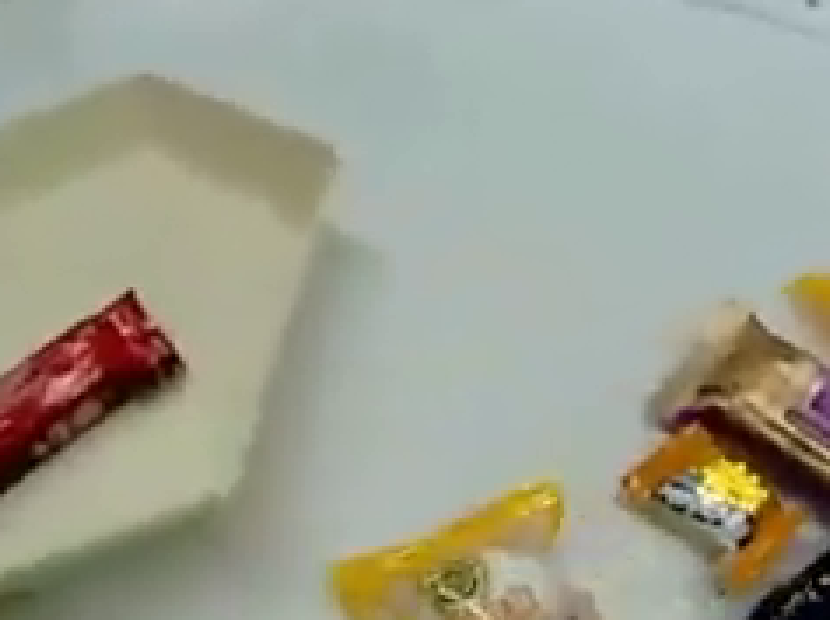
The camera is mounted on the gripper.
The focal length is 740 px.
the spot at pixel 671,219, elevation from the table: 0 mm
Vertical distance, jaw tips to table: 29 mm
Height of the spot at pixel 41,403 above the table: 18 mm
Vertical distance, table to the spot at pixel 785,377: 18 mm
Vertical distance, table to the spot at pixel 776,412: 17 mm
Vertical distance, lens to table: 162 mm
